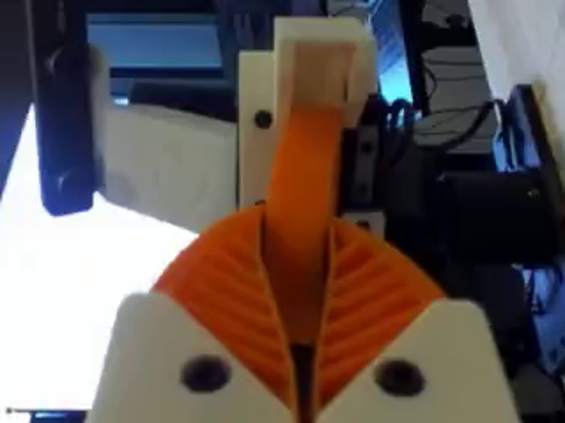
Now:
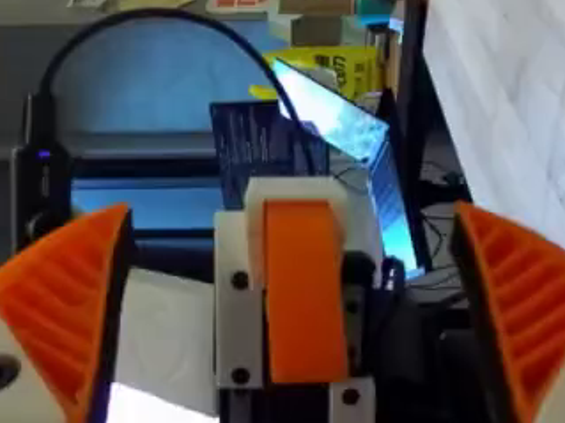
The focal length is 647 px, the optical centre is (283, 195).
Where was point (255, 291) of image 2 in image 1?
[280, 130]
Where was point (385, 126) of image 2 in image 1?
out of view
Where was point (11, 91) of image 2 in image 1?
out of view
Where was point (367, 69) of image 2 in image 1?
out of view
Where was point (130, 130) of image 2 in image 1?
out of view
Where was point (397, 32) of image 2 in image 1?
out of view
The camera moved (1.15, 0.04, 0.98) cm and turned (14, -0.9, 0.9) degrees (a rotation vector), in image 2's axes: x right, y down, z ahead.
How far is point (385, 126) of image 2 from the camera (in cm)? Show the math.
In image 1: out of view, so can't triangulate
Depth ≈ 97.7 cm
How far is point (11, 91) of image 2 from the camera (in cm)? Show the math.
In image 1: out of view, so can't triangulate
Depth ≈ 208.2 cm
